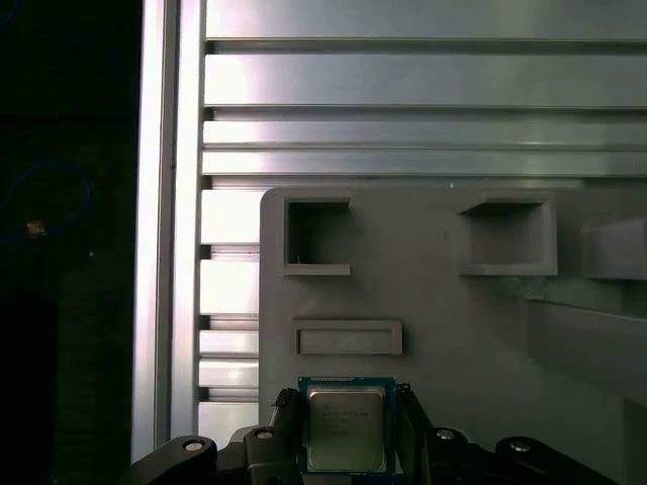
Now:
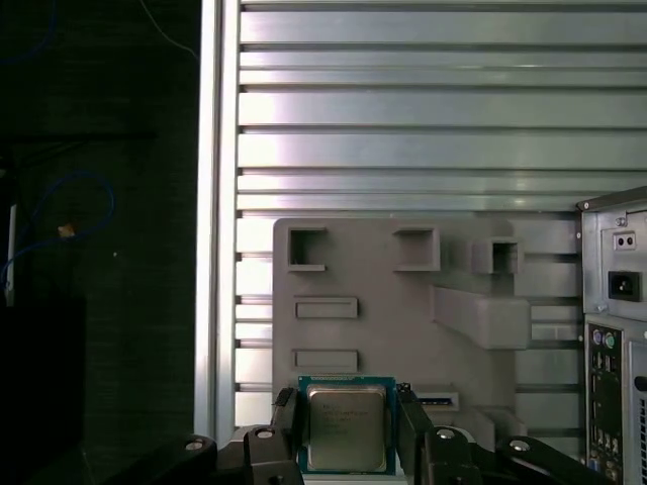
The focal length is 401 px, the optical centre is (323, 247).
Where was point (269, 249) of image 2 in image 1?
[254, 239]
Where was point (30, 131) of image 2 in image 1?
out of view
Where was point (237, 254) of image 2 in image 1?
[202, 246]
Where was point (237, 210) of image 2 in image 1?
[202, 176]
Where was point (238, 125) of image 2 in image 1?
[204, 40]
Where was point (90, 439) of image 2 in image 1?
[62, 463]
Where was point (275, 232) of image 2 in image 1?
[264, 211]
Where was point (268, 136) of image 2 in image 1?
[253, 58]
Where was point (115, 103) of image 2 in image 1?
[91, 83]
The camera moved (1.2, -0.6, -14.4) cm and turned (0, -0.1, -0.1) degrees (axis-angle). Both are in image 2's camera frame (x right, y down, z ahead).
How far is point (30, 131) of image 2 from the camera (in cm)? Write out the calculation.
Same point in image 1: out of view, so can't triangulate
Depth ≈ 125.2 cm
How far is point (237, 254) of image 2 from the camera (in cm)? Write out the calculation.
Same point in image 1: (202, 246)
Lens distortion: small
Without the rotation = (202, 246) rotated by (0, 0.1, 0.1) degrees = (203, 246)
Shift in x = 203 - 237 = -34 px
Pixels from centre = 203 - 323 = -120 px
Depth = (focal length * move right - pixels from centre * move ahead) / shift = (401 * 1.2 - (-120) * (-14.4)) / (-34) = (481.2 - 1728) / (-34) = -1246.8 / (-34) = 36.7 cm
